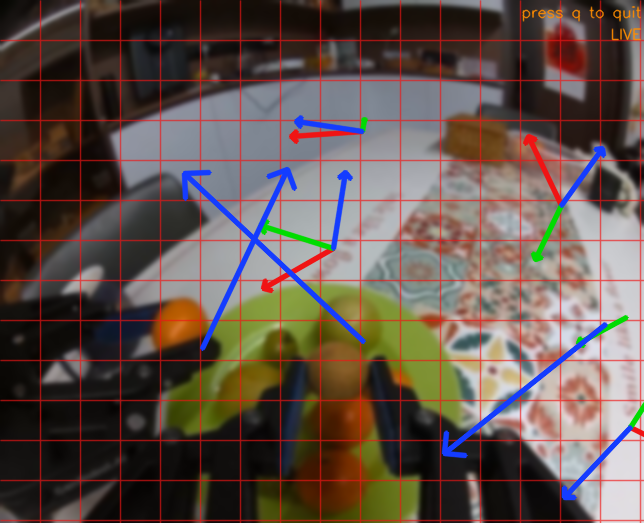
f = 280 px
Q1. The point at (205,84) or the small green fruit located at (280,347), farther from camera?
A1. point at (205,84)

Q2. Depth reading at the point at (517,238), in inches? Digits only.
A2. 12.9

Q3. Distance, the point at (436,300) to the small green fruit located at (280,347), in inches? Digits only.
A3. 6.1

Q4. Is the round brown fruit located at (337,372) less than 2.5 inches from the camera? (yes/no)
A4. no

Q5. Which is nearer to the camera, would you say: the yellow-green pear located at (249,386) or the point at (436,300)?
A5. yellow-green pear located at (249,386)

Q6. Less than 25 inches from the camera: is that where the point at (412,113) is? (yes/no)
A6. no

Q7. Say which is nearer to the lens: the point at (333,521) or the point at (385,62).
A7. point at (333,521)

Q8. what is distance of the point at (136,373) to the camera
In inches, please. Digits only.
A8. 3.6

